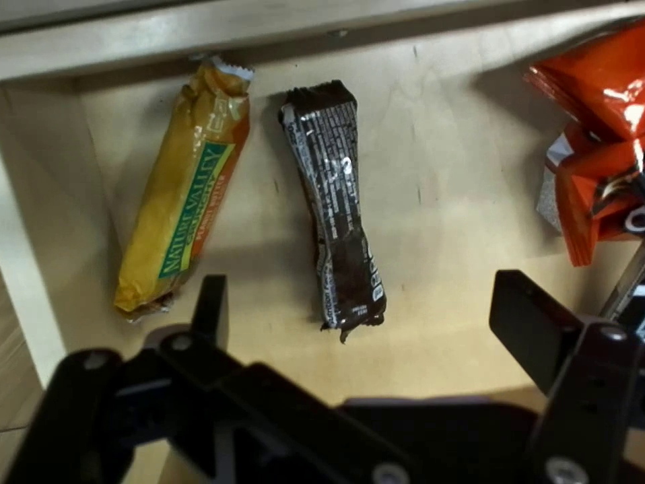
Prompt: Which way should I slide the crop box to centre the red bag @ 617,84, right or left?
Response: Right.

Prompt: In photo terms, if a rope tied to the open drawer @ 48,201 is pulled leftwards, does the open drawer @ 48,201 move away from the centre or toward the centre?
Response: Away from the centre.

